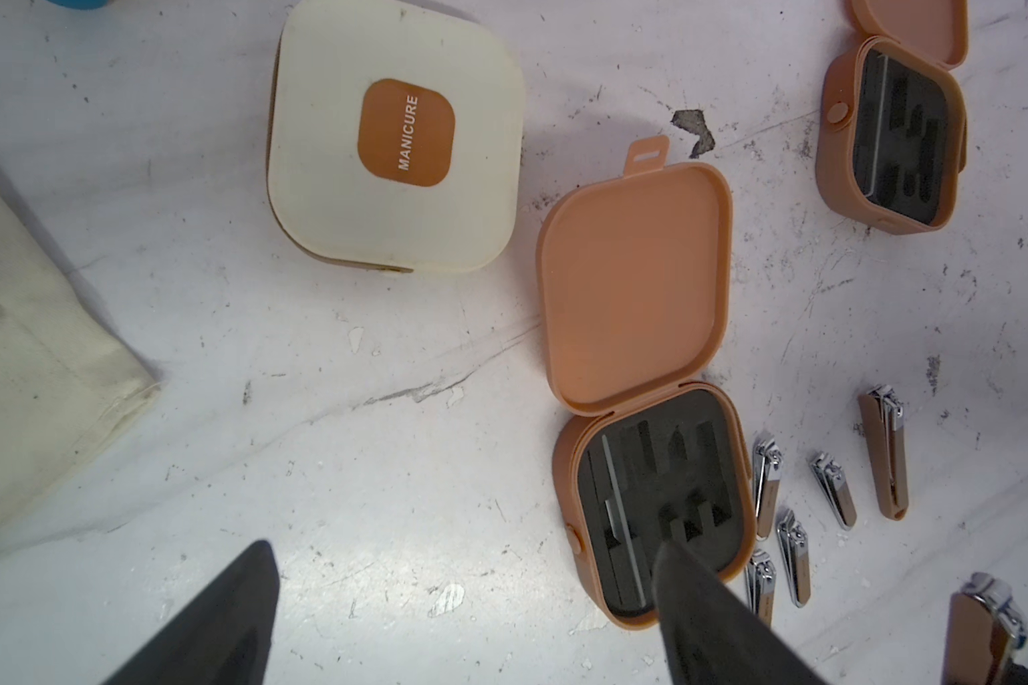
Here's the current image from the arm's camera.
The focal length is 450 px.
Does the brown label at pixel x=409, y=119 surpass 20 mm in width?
yes
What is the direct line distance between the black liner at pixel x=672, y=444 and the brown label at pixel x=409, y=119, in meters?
The distance is about 0.206 m.
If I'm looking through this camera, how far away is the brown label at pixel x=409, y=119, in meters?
0.195 m.
